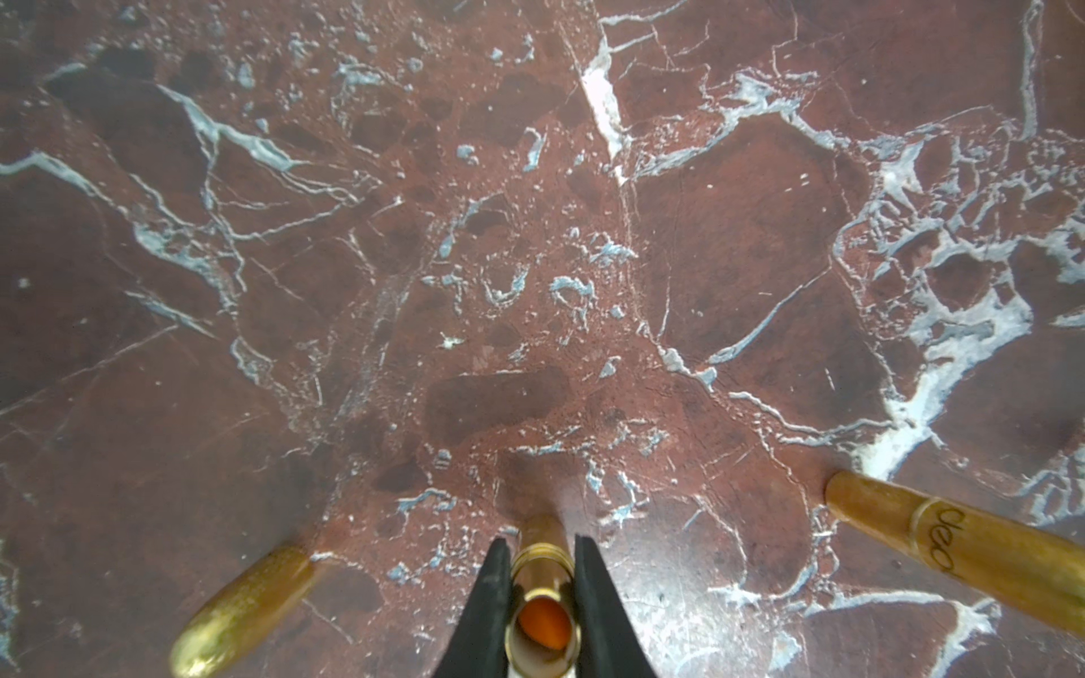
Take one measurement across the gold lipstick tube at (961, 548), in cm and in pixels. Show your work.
Physical size ≈ 1.8 cm
Edge pixels: (949, 575), (979, 510)
Apparent size = √((979 − 949)² + (575 − 510)²) = 72 px
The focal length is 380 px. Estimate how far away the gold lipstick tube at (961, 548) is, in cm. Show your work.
Depth = focal length × physical size ÷ apparent size = 380 × 1.8 ÷ 72 = 9.5 cm
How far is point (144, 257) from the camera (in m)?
0.137
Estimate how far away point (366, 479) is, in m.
0.135
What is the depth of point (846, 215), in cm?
14.9
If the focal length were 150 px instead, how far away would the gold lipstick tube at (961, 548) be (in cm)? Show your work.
Depth = focal length × physical size ÷ apparent size = 150 × 1.8 ÷ 72 = 3.8 cm
